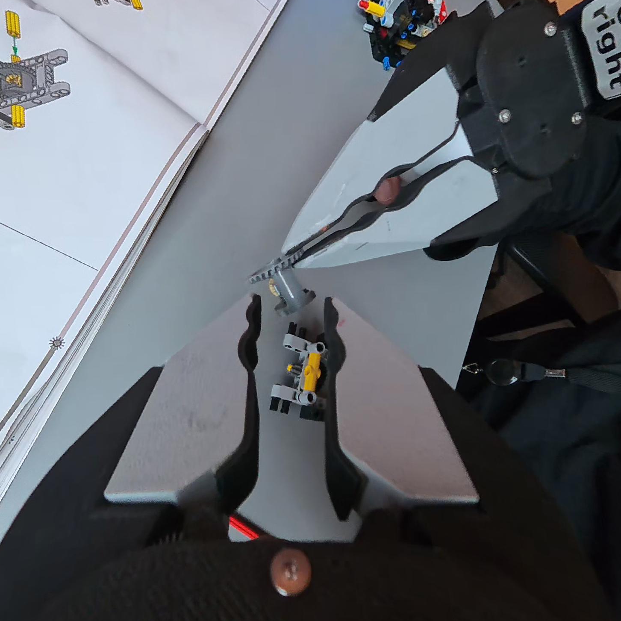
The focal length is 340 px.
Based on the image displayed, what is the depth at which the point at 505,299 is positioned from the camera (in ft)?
4.891

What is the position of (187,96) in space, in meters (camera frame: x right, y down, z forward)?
(-0.081, -0.138, 0.231)

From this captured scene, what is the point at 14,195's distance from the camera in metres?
0.168

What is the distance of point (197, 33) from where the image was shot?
24.5 cm

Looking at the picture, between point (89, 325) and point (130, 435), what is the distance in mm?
131

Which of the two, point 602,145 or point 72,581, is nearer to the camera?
point 72,581

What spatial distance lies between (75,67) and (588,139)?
0.413 metres

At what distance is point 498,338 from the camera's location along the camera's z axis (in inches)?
28.20

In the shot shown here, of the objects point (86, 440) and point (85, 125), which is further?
point (85, 125)

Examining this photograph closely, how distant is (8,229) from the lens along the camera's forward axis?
0.164 meters

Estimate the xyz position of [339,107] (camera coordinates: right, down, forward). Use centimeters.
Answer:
(2.3, -16.9, 30.4)

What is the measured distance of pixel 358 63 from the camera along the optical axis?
1.077ft

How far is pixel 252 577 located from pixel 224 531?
1.1 cm

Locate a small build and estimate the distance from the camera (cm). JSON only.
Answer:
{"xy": [399, 19], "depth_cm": 32.4}

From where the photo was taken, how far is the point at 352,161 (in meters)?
0.151

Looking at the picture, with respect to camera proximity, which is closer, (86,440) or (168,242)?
(86,440)

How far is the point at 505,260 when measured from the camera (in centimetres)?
145.9

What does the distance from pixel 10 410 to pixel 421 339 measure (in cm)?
27.5
